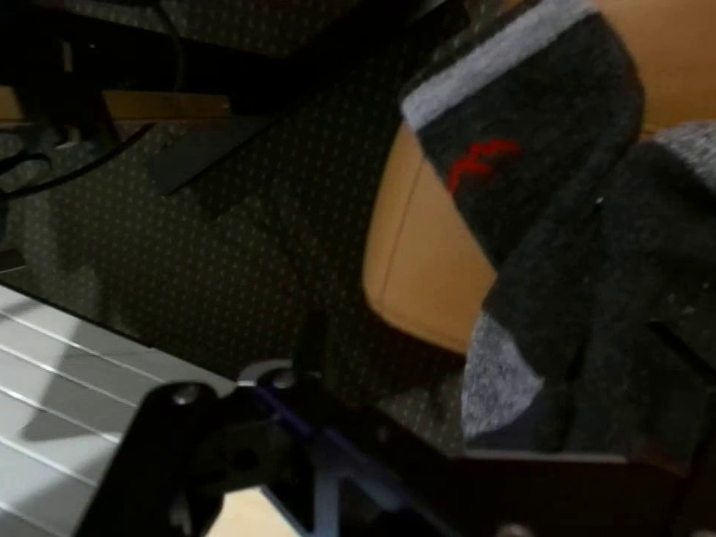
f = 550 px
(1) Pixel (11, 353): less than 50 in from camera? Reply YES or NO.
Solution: YES
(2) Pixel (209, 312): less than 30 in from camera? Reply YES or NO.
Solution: NO
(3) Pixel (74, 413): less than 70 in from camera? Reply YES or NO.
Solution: YES
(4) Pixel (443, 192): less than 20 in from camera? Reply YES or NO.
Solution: YES
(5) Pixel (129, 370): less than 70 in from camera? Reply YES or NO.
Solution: YES
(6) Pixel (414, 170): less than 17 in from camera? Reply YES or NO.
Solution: YES
